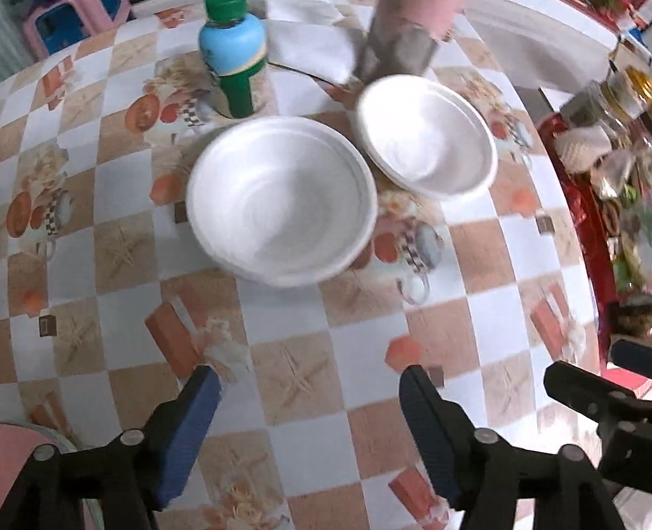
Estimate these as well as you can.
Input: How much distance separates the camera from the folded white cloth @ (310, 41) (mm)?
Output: About 268 millimetres
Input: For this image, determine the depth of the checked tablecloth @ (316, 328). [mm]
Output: About 243 millimetres
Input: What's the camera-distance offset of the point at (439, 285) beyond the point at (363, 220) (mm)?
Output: About 45 millimetres
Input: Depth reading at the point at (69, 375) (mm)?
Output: About 205 millimetres
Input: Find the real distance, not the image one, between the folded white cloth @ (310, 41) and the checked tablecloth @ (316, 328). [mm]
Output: About 269 millimetres
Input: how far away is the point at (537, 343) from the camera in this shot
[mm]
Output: About 261 millimetres
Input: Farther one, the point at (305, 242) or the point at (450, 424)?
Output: The point at (305, 242)
